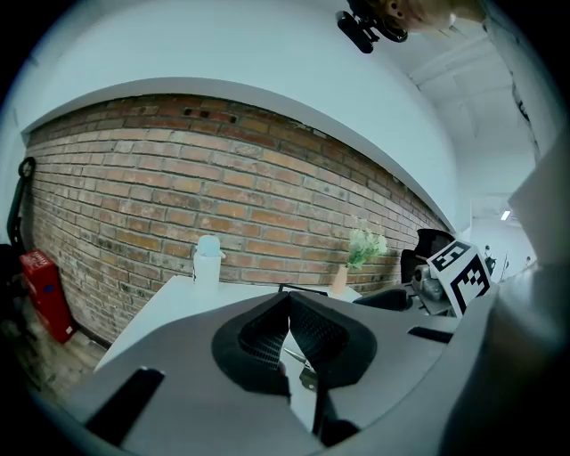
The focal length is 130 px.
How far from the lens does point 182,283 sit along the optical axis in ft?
1.211

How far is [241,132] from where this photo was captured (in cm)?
43.3

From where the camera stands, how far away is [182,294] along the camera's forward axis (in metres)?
0.318

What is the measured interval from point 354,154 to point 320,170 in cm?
24.6

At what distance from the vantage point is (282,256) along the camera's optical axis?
529 mm

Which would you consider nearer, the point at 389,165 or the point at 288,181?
the point at 288,181

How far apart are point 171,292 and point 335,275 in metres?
0.667

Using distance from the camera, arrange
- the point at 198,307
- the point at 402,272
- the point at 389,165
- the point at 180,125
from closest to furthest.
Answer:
the point at 198,307, the point at 180,125, the point at 389,165, the point at 402,272

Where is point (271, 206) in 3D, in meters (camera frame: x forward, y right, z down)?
(0.496, -0.056, -0.078)

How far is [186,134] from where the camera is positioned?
1.217 feet

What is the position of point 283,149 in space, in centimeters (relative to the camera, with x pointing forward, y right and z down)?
(48.8, -1.0, -30.8)

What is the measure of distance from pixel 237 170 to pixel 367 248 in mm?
570

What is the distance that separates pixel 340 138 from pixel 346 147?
0.319ft

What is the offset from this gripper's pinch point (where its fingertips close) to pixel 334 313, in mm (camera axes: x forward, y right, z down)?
(-48, 18, -7)

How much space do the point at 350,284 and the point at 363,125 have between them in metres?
0.775

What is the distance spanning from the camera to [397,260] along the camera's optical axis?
80.2 centimetres

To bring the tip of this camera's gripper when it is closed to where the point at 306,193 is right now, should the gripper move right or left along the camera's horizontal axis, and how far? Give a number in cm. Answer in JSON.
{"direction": "right", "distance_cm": 7.6}

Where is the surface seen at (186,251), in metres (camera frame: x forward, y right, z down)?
(0.416, -0.358, 0.089)

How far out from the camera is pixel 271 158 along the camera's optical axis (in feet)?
1.570

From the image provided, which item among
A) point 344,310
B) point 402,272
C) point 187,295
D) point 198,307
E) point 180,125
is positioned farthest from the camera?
point 402,272

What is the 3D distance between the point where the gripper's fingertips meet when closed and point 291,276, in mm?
467

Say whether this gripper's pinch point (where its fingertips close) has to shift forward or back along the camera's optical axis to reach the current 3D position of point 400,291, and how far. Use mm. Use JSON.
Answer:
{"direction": "forward", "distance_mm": 49}

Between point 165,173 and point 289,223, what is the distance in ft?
1.662

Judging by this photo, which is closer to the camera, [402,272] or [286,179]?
[286,179]

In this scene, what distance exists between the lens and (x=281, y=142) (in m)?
0.483

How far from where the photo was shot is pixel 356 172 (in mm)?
607

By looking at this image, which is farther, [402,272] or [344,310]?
[402,272]
